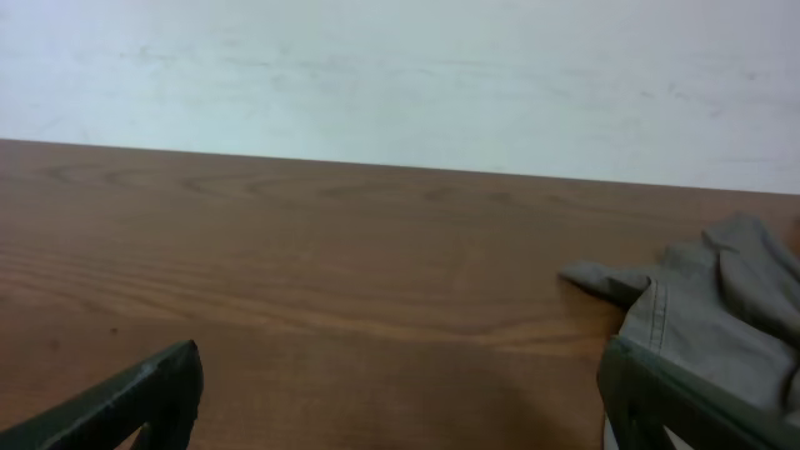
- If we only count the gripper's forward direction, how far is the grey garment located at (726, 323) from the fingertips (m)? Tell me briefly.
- 0.160 m or so.
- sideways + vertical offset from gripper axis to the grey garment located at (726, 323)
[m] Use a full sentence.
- It's 0.234 m to the right and 0.112 m down in the gripper's frame.
